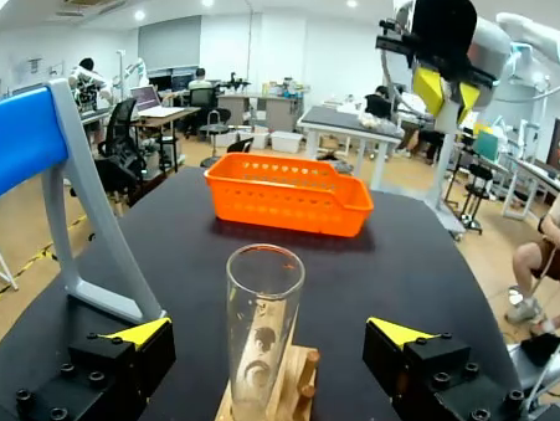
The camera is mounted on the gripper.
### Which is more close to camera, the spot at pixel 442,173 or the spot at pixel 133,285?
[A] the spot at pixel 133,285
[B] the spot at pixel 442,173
A

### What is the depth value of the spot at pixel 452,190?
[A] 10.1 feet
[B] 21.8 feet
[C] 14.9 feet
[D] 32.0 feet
A

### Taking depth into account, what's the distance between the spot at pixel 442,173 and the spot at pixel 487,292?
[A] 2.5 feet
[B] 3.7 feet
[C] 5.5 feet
B

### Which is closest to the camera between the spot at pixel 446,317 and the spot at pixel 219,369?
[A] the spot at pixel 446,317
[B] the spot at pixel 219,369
B

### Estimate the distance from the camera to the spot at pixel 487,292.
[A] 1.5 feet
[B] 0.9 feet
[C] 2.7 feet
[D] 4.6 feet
D

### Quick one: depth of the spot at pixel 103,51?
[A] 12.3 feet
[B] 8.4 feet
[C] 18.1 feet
A

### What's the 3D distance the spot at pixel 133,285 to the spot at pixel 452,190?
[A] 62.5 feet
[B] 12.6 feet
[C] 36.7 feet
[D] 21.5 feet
B

